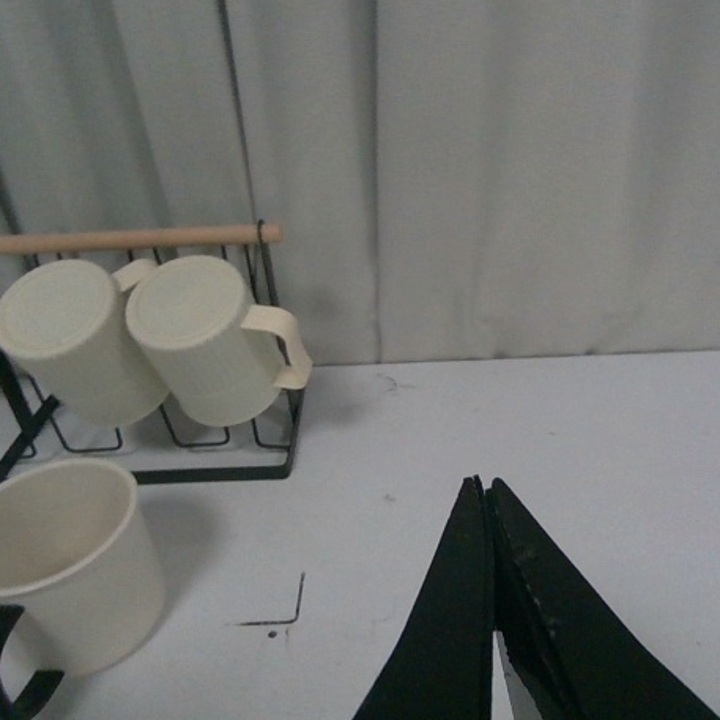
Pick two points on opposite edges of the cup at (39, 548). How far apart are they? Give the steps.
True size ~ 11.2 cm
Endpoints: (19, 476), (75, 674)
Size in the image = sqrt((75 - 19)**2 + (674 - 476)**2) = 206 px
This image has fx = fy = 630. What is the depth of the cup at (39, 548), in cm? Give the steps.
Depth = focal length * true size / size in the image = 630 * 11.2 / 206 = 34.3 cm
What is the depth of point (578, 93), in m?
0.446
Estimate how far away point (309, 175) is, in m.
0.470
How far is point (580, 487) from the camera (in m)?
0.462
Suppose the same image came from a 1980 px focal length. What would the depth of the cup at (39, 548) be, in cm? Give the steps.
Depth = focal length * true size / size in the image = 1980 * 11.2 / 206 = 107.7 cm
